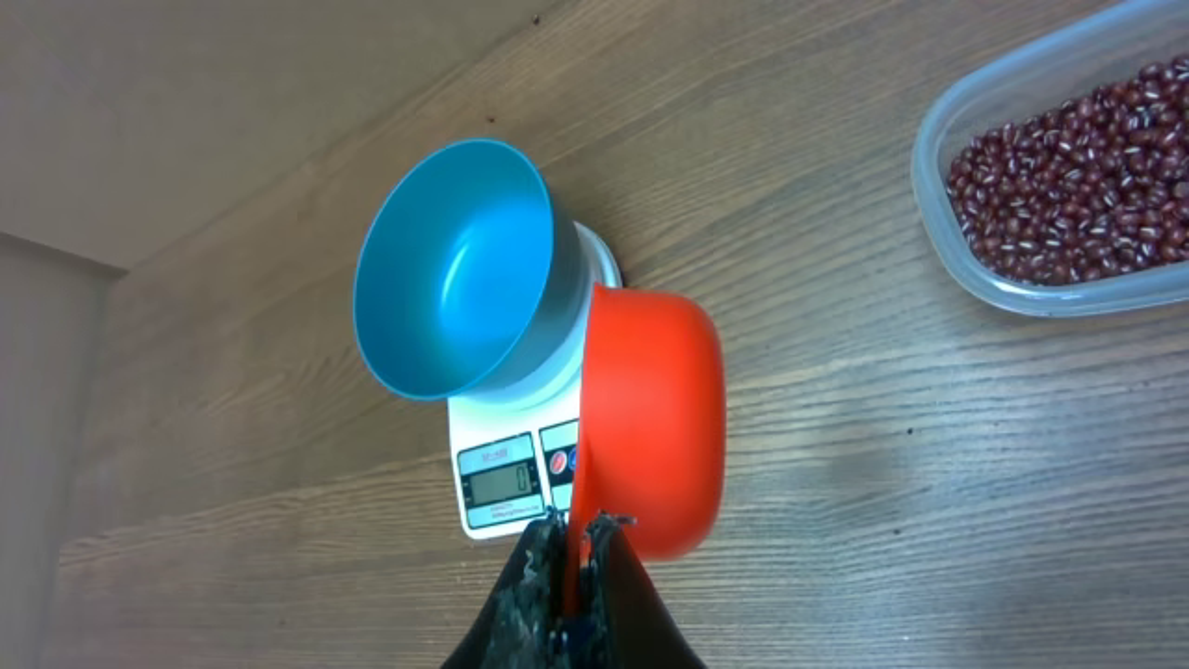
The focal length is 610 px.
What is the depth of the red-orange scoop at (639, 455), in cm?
11.4
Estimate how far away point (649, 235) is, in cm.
42.3
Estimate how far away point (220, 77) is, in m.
0.571
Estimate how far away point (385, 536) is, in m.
0.484
